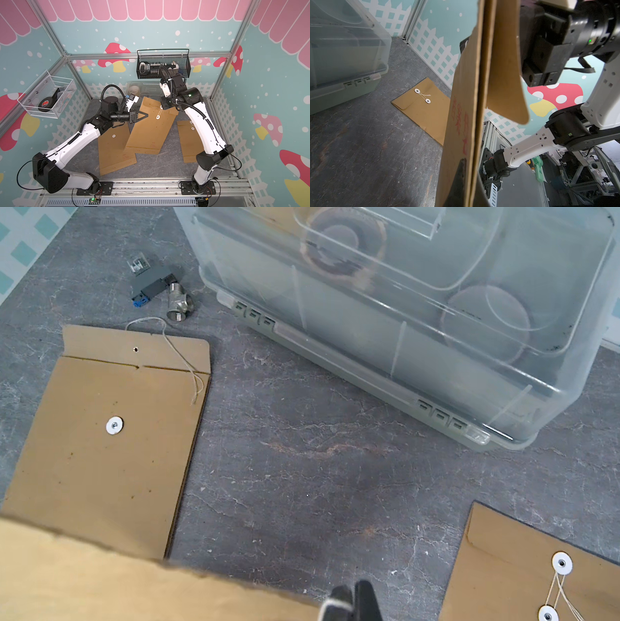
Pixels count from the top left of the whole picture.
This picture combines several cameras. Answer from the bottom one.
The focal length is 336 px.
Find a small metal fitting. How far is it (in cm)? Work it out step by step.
Pixel: (179, 307)
Endpoints: (179, 322), (181, 285)
Apparent size = sqrt((181 - 179)^2 + (322 - 285)^2) = 37 px
Real size ≈ 5.5 cm
Depth = focal length * real size / apparent size = 336 * 5.5 / 37 = 49.9 cm
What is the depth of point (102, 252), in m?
0.563
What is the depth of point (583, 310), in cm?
27.3
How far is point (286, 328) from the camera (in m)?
0.392
